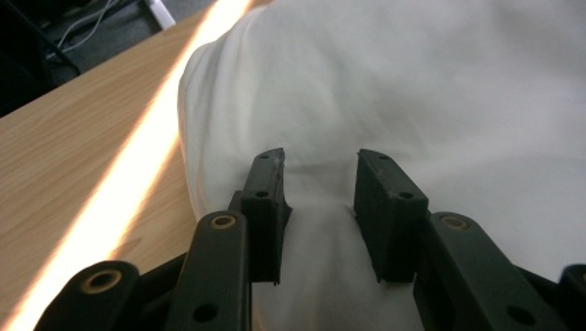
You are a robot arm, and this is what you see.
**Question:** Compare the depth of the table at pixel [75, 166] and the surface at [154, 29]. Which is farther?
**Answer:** the surface at [154, 29]

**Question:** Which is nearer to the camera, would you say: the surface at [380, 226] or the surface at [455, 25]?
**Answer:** the surface at [380, 226]

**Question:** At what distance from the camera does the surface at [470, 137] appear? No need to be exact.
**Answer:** 15 centimetres

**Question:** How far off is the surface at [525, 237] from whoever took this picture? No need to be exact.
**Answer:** 11 centimetres

